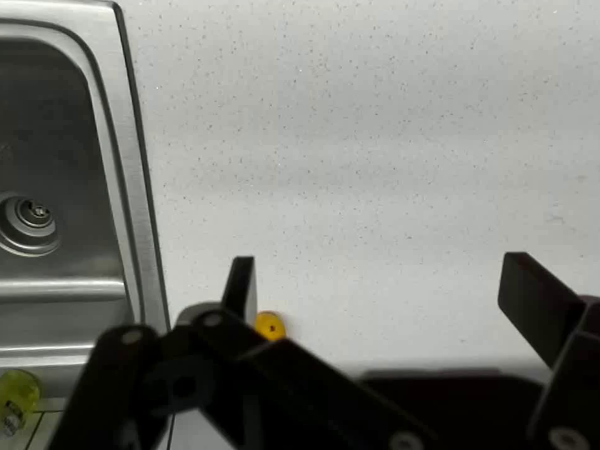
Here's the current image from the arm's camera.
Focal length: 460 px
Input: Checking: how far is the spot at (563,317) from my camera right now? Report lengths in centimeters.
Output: 12.5 centimeters
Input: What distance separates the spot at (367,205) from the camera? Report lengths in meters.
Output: 0.572 meters
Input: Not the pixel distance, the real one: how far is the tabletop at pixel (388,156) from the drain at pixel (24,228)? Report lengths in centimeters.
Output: 56.8 centimeters
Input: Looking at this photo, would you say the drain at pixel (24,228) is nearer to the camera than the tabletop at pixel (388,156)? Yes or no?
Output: no
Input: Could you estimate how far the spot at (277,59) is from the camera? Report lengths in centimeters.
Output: 47.2 centimeters
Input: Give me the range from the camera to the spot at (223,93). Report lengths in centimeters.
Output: 48.5 centimeters
